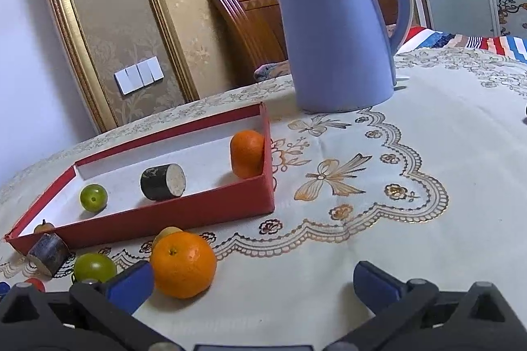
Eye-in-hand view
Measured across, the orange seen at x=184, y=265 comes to 0.043 m.
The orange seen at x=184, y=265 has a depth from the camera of 0.173 m.
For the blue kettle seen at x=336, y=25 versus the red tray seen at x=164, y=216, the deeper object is the blue kettle.
